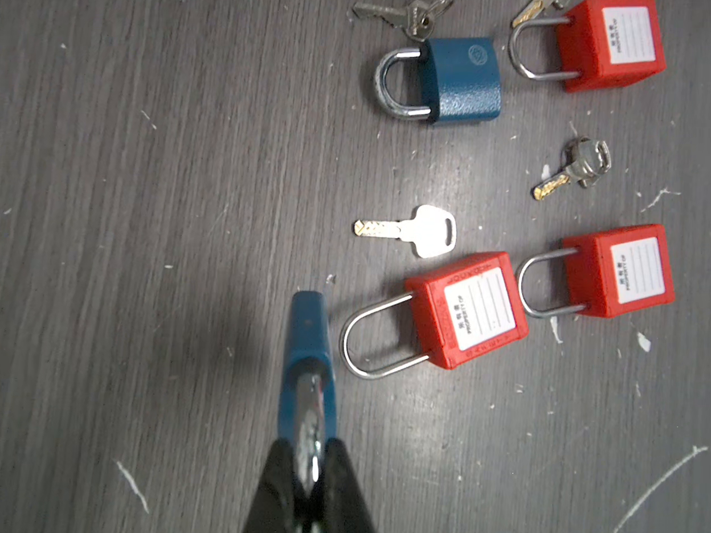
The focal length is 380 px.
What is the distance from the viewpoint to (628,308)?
0.691ft

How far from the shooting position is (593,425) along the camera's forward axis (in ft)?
0.755

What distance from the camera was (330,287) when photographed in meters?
0.177

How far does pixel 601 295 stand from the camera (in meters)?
0.207

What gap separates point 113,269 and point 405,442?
0.151 m

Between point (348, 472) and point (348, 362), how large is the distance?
0.090 meters

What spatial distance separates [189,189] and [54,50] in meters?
0.075

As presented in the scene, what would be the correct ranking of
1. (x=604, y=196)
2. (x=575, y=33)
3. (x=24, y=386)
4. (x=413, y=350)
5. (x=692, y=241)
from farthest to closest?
(x=692, y=241), (x=604, y=196), (x=575, y=33), (x=413, y=350), (x=24, y=386)

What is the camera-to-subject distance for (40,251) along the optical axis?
0.445 feet

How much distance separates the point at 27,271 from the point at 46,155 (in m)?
0.044

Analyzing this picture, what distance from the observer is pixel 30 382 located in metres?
0.135

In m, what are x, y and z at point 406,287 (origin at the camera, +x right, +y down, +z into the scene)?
(0.023, 0.009, 0.187)

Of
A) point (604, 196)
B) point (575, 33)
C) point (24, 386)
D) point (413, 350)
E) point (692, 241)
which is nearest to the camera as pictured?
point (24, 386)

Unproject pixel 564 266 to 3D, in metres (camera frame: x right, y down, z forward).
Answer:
(0.110, -0.001, 0.223)

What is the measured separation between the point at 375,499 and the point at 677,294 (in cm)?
20.9

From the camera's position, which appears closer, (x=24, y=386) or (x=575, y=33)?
(x=24, y=386)

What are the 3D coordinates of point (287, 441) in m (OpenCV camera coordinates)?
(-0.016, 0.038, 0.091)

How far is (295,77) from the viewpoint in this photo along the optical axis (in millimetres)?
171

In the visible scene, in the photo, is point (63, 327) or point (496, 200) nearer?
point (63, 327)

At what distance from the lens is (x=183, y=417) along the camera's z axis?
0.155 m

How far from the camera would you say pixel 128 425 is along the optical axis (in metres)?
0.148

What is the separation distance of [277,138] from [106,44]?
7.9 cm

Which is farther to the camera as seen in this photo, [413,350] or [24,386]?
[413,350]
